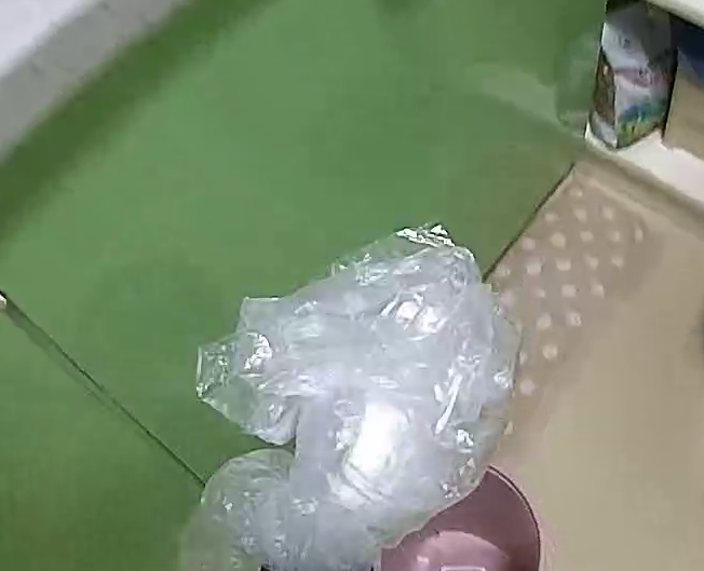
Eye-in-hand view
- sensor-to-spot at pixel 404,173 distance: 61.7 centimetres
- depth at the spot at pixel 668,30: 95.0 centimetres
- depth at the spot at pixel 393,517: 10.8 centimetres
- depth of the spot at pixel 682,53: 89.7 centimetres
